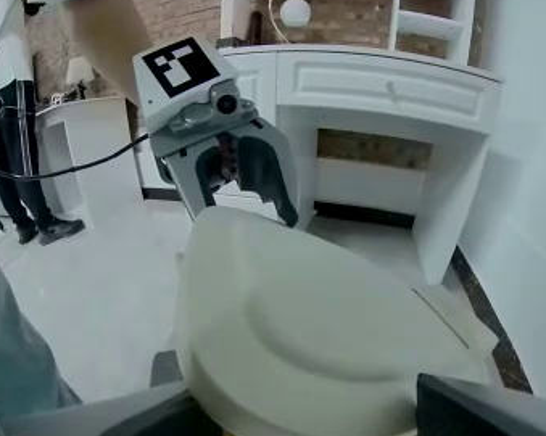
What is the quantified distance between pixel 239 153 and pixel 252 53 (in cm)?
60.0

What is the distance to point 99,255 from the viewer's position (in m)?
1.25

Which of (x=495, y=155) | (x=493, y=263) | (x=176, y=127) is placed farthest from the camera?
(x=495, y=155)

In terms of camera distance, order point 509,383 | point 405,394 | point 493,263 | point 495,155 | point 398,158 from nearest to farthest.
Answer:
point 405,394 < point 509,383 < point 493,263 < point 495,155 < point 398,158

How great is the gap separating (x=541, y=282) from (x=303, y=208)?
3.340 ft

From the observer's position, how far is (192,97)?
212 millimetres

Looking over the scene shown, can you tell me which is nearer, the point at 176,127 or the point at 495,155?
the point at 176,127

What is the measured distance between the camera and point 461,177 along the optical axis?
0.68 m

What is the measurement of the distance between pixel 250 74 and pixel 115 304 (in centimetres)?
97.4

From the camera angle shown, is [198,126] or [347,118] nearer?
[198,126]

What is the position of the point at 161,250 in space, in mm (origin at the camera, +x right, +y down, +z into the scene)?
(-585, 154, 1252)

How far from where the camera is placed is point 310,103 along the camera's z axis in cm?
68.4

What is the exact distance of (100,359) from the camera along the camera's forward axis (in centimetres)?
66.9

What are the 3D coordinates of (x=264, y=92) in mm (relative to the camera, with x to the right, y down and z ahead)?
(-32, -376, 717)

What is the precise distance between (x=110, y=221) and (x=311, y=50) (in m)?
1.67

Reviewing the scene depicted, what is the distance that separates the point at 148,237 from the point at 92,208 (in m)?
0.54

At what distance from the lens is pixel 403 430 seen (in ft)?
0.20

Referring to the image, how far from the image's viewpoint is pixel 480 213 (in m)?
0.78

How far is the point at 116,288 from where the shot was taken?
0.99m

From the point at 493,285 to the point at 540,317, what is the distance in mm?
257

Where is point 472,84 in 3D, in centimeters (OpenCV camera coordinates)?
(50.5, -38.5, 49.3)

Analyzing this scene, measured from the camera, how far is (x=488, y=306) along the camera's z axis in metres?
0.58

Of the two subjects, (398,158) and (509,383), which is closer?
(509,383)
